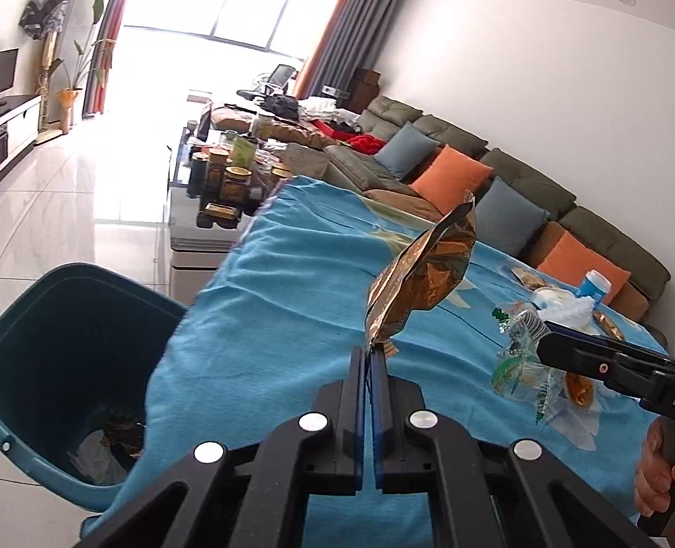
**Question:** Report the depth value at the crumpled gold foil wrapper at (424, 271).
a) 5 cm
b) 7 cm
c) 12 cm
**Answer:** c

**Question:** Please identify which of pixel (330, 210) and the sofa at (530, 180) is nearest the camera.
a) pixel (330, 210)
b) the sofa at (530, 180)
**Answer:** a

**Question:** Which lies at a shorter distance from the camera: the blue cup at (595, 285) or the cluttered coffee table at (230, 185)?
a) the blue cup
b) the cluttered coffee table
**Answer:** a

**Question:** Tell me if pixel (215, 40) is beyond 600 cm from the camera.
a) Yes
b) No
**Answer:** b

**Question:** Depth-wise, pixel (217, 416) or pixel (122, 126): which comes first?
a) pixel (122, 126)
b) pixel (217, 416)
**Answer:** b

